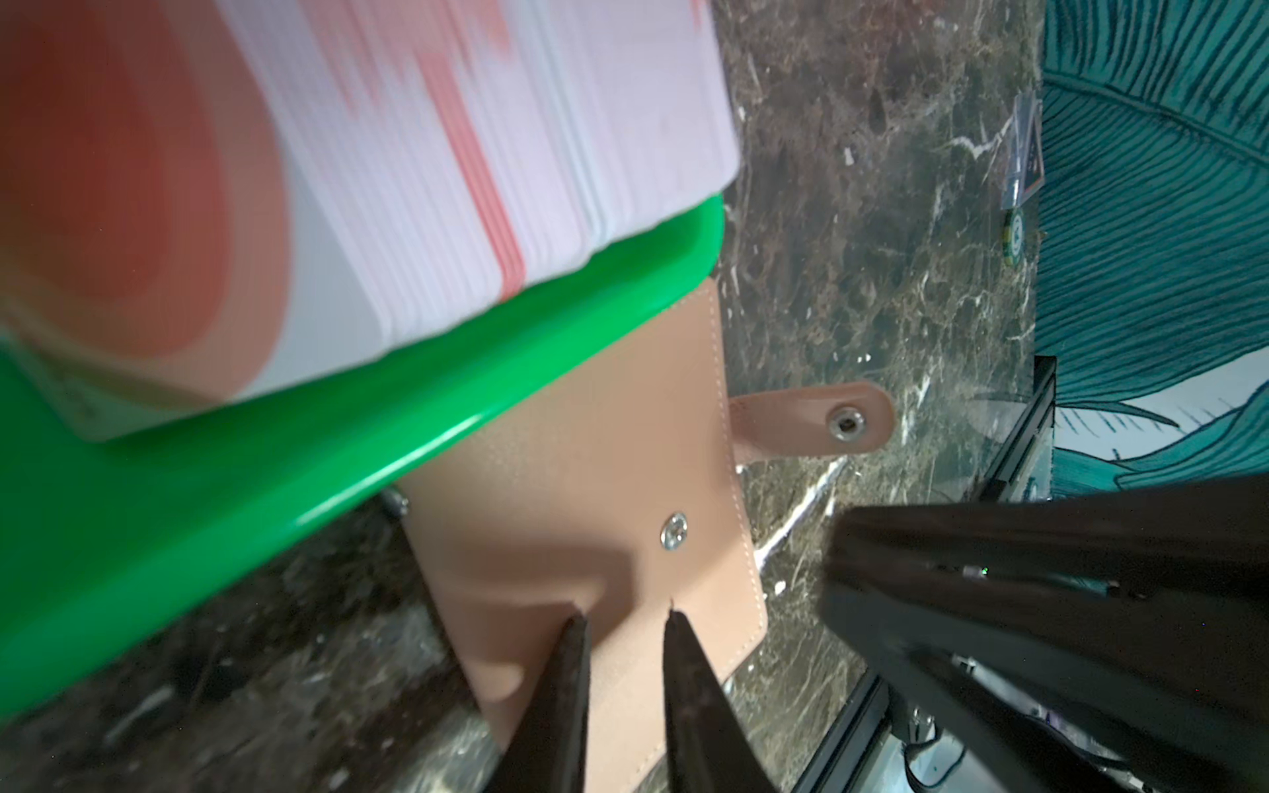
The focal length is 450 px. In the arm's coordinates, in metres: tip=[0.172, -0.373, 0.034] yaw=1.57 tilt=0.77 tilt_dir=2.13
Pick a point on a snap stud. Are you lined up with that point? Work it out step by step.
Snap stud: at (674, 531)
Going straight down, the gripper lands at: (612, 629)
Error right in the picture ≈ 0.018 m
Error up in the picture ≈ 0.017 m
Picture right, in the arm's axes = (cos(yaw), sin(yaw)) = (cos(1.57), sin(1.57)) = (0.001, 1.000)
Picture up, in the arm's axes = (-sin(yaw), cos(yaw)) = (-1.000, 0.001)
Move = error right × picture right + error up × picture up = 0.018 × (0.001, 1.000) + 0.017 × (-1.000, 0.001) = (-0.017, 0.018) m
New position = tip + move = (0.172, -0.373) + (-0.017, 0.018) = (0.155, -0.355) m
Length of the move = √((-0.017)² + 0.018²) = 0.025 m
Lined up (within 0.02 m)? 0.025 ≥ 0.02, so no
